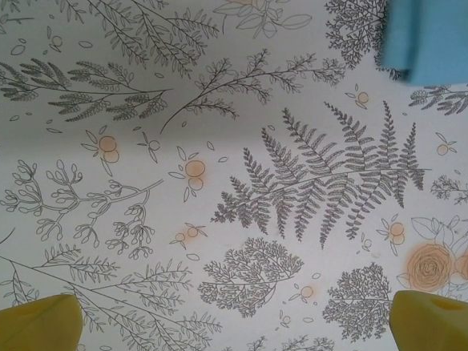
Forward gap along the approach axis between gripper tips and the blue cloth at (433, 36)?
0.165 metres.
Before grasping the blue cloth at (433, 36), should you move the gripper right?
Yes.
